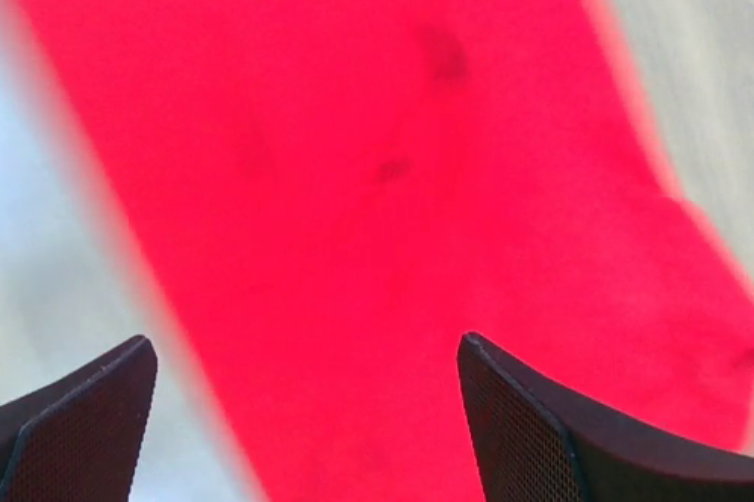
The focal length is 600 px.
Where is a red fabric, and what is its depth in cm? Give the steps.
Position in the image: (355, 117)
Edges: (170, 300), (609, 73)
Apparent span = sqrt((609 - 170)**2 + (300 - 73)**2) = 494 px
True span ~ 24.7 cm
Distance from the camera = focal length * true span / apparent span = 600 * 24.7 / 494 = 30.0 cm
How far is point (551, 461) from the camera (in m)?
0.09
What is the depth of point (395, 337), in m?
0.29
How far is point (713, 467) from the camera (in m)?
0.07
